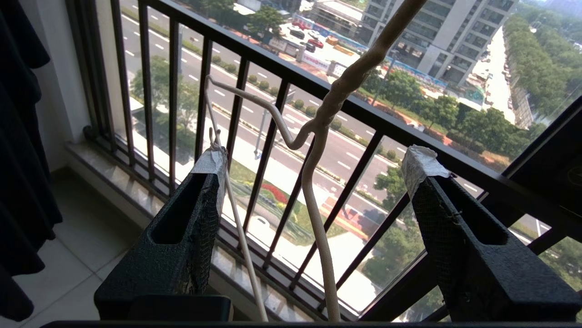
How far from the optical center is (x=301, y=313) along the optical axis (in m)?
1.06
